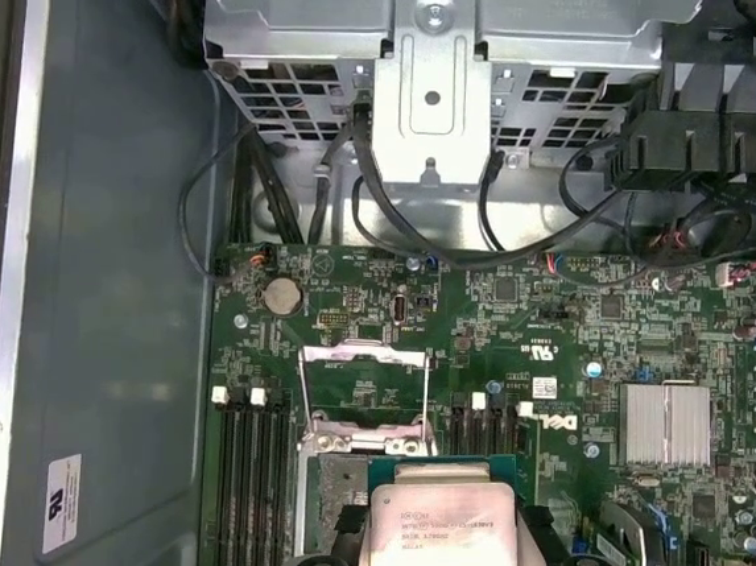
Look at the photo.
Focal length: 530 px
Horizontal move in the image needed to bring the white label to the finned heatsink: right.
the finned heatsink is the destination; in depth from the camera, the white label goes farther
